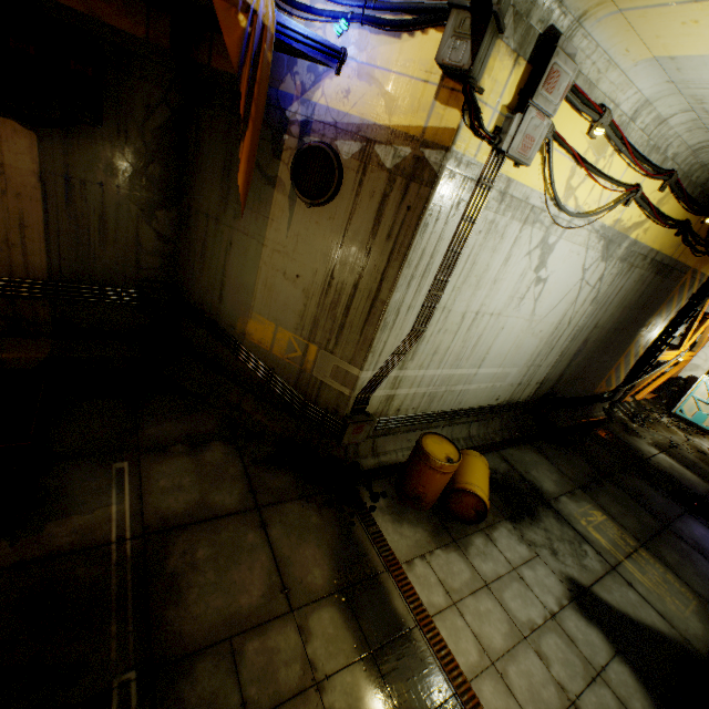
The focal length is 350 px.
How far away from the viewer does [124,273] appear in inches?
255

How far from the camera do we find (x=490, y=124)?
437cm

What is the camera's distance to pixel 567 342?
8820 mm

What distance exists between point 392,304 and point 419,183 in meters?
1.64

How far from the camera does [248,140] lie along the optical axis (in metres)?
4.36

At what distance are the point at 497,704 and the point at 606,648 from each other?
2299 mm

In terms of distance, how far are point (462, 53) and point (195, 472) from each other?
6445 millimetres

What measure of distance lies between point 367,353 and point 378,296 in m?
0.95

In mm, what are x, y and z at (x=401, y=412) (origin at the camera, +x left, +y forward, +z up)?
(-933, 7027, -1153)

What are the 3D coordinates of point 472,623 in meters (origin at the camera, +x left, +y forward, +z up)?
(-1.65, 4.96, -3.76)

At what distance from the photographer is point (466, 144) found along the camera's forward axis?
14.3 ft

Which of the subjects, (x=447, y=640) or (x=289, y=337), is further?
(x=289, y=337)

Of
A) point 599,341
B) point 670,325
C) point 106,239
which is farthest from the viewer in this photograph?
point 670,325

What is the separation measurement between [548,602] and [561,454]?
4874mm

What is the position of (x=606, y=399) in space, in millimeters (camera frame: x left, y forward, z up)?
(-9098, 12797, -1620)

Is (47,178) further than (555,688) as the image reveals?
Yes

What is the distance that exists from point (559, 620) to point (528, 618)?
0.57m

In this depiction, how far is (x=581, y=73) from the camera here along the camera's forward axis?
180 inches

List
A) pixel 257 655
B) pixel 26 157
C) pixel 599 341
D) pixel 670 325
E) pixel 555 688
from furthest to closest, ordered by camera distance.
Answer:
pixel 670 325 → pixel 599 341 → pixel 26 157 → pixel 555 688 → pixel 257 655

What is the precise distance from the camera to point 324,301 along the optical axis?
5.68 meters

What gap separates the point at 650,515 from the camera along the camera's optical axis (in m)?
8.54

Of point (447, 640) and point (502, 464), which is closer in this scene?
point (447, 640)

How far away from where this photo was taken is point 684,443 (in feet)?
43.1
